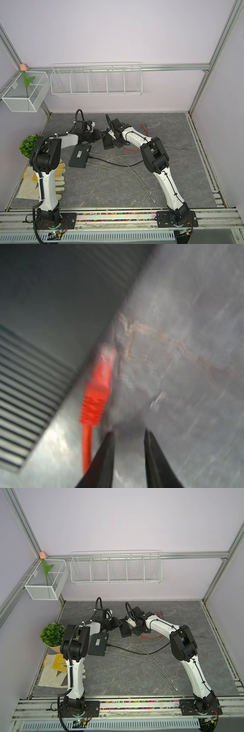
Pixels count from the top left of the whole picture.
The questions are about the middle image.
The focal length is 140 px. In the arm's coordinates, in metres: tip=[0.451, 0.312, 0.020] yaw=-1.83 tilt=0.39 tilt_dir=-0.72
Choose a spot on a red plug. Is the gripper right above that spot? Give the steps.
Red plug: at (98, 387)
Going straight down, the gripper lands at: (126, 435)
Offset right in the picture ≈ -0.018 m
Offset up in the picture ≈ 0.036 m
Picture right, in the arm's axes = (cos(yaw), sin(yaw)) = (cos(-1.83), sin(-1.83)) = (-0.256, -0.967)
Picture up, in the arm's axes = (-sin(yaw), cos(yaw)) = (0.967, -0.256)
Move = offset right × picture right + offset up × picture up = -0.018 × (-0.256, -0.967) + 0.036 × (0.967, -0.256) = (0.039, 0.008) m
Target = tip + move = (0.451, 0.312) + (0.039, 0.008) = (0.490, 0.320) m
Length of the move = √(0.039² + 0.008²) = 0.040 m
Lined up (within 0.02 m)? 0.040 ≥ 0.02, so no
